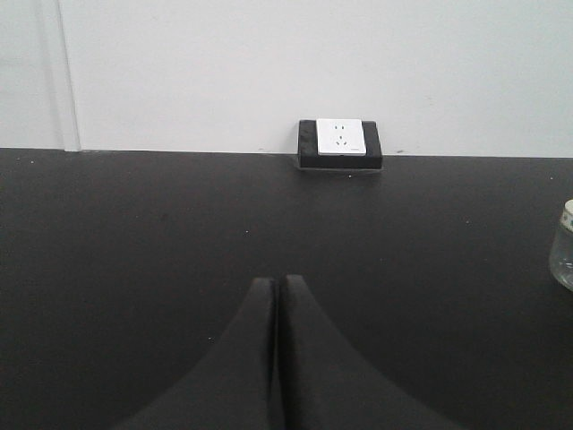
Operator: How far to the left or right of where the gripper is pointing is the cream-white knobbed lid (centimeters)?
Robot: 28.7 centimeters right, roughly.
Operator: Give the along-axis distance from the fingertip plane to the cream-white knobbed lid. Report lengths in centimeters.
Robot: That'd be 28.7 centimeters.
